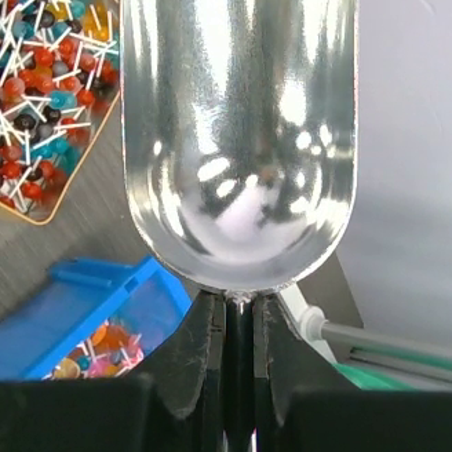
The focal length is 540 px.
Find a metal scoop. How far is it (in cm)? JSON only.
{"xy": [240, 37], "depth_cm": 11.3}
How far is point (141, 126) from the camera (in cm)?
11.8
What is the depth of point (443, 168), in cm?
59.4
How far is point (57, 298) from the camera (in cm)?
41.9
